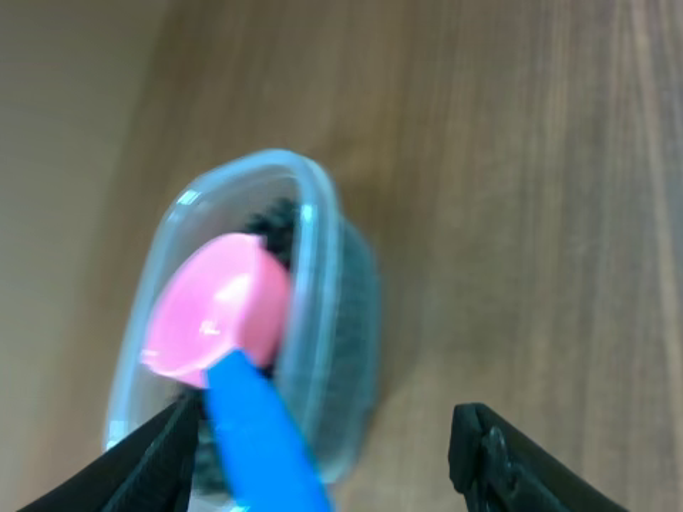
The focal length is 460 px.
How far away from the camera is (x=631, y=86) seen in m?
0.20

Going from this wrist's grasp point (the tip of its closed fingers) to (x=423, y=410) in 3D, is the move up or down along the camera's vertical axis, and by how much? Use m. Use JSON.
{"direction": "down", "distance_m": 0.033}

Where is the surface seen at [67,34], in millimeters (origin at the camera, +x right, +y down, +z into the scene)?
(-311, -251, 511)

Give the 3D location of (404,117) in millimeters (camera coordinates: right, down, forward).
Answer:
(37, -82, 272)

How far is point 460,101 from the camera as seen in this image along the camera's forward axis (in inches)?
9.86

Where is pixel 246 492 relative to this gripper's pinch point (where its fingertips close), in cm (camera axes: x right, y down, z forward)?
(-2.5, 3.4, 3.8)

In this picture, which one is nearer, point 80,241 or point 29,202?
point 29,202

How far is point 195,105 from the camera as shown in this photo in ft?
1.50

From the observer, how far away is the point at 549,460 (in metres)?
0.07

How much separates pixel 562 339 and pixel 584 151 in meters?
0.08

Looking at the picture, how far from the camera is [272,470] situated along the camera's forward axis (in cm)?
13.2

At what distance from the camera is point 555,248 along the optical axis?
0.19 metres

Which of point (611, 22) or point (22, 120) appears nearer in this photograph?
point (611, 22)

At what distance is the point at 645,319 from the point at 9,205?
528mm

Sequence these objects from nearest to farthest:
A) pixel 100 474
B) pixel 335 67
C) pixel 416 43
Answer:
pixel 100 474
pixel 416 43
pixel 335 67

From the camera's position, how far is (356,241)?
227mm

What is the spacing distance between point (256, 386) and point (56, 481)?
0.34 metres

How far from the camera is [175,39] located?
0.56 m

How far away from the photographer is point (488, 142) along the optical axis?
0.758 feet

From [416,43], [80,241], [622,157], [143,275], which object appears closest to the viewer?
[622,157]

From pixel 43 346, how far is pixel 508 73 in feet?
1.58

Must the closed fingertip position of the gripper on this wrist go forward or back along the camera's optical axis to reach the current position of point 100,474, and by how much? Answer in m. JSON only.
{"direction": "back", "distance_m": 0.033}

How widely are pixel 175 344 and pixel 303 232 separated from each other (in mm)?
87

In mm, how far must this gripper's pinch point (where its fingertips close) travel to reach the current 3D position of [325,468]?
103

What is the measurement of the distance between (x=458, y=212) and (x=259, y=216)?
0.10 metres

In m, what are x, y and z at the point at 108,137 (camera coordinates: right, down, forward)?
(-0.275, -0.141, 0.537)

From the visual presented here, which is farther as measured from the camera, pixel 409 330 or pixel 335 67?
pixel 335 67
